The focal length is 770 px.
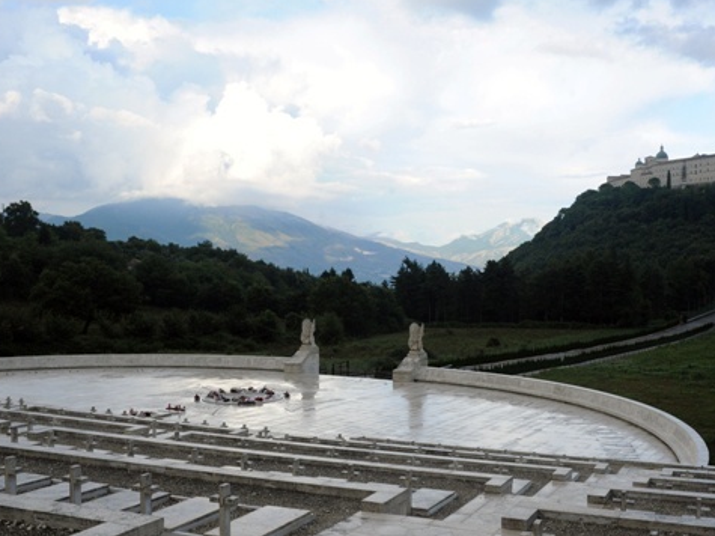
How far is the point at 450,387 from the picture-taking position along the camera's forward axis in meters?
29.9

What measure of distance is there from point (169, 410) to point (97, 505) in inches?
545

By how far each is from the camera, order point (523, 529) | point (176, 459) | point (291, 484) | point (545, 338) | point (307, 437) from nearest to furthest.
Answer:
1. point (523, 529)
2. point (291, 484)
3. point (176, 459)
4. point (307, 437)
5. point (545, 338)

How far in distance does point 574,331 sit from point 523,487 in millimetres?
61264

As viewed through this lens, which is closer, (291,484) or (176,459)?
(291,484)

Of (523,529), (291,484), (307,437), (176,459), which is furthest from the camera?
(307,437)

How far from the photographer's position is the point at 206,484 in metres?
11.6

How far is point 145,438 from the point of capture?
14879 mm

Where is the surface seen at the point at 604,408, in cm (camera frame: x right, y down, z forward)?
(783, 447, 2392)

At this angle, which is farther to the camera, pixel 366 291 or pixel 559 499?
pixel 366 291

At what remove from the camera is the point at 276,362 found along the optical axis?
35.0 meters

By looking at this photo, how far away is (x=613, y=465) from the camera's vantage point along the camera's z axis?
620 inches

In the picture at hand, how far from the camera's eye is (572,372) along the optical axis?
37166mm

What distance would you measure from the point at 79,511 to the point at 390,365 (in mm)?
33518

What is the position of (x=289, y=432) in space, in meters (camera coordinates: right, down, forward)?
(-1.78, 4.35, 20.26)

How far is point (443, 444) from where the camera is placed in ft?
59.8

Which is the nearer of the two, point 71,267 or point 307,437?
point 307,437

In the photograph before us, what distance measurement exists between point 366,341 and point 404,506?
183 ft

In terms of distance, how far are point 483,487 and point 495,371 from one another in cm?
2528

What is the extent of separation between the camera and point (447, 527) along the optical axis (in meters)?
8.79

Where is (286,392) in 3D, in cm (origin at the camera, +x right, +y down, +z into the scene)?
(-254, 449, 2772)

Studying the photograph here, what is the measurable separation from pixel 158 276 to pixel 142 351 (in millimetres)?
27200

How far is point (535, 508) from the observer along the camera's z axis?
9.52 metres
